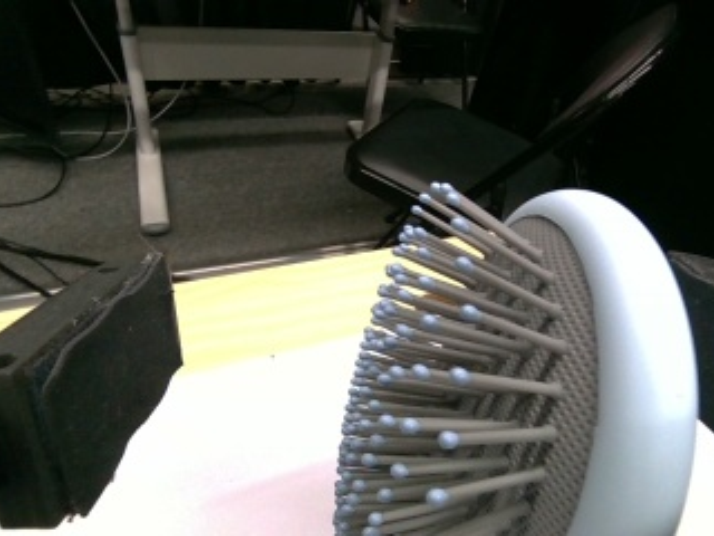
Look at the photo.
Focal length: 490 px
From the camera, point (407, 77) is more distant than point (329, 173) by 1.9 feet.
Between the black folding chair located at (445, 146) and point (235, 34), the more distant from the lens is point (235, 34).
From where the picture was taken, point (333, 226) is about 4.7 feet away.
